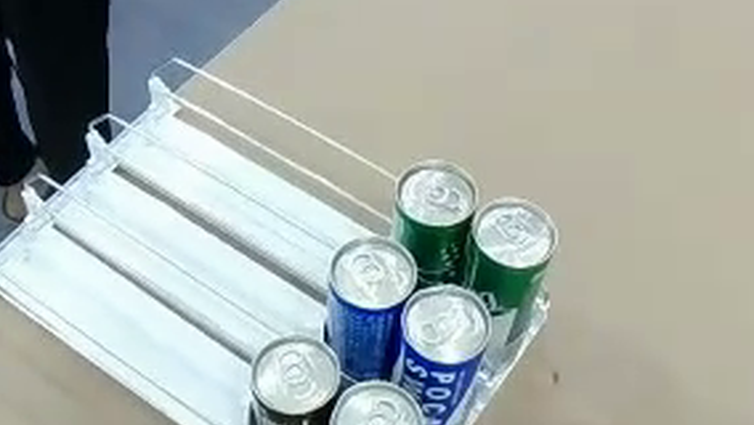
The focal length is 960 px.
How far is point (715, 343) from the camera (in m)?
0.692
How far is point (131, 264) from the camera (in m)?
0.724
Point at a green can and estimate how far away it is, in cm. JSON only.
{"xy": [434, 192], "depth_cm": 58.6}
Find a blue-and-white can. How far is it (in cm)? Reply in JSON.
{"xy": [444, 325], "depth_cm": 53.8}
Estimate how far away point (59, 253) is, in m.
0.729
